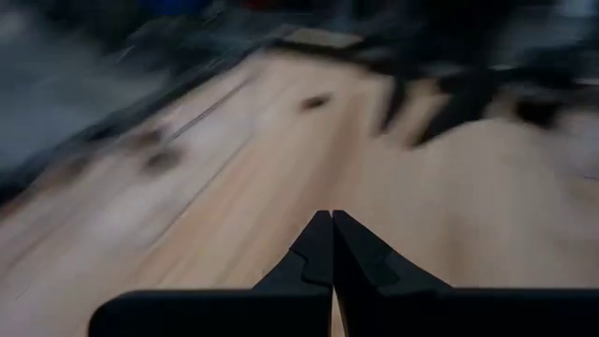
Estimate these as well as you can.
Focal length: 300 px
### For this image, determine the depth of pixel (119, 152). No need to be exact.
35 centimeters

### Which is the far one, pixel (252, 283) or pixel (104, 201)?
pixel (104, 201)

### Pixel (173, 107) nearer to the lens than pixel (123, 229)? Answer yes or no.
no

### Give the depth of pixel (404, 73) relative to the camera. No need to be exact.
26 centimeters

### Distance from camera to pixel (445, 67): does it exceed 59 centimeters? Answer yes or no.
no

### Give the 3D distance separating pixel (173, 107) and pixel (123, 229). No need to be exact.
24 centimeters

